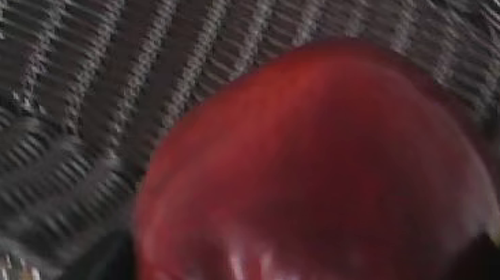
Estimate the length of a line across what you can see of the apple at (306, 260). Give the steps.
Real span ≈ 5.8 cm
Edge pixels: (138, 270), (494, 250)
Span in pixels = √((494 − 138)² + (270 − 250)²) = 357 px
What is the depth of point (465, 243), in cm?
10.6
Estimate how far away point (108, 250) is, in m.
0.108
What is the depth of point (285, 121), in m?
0.105
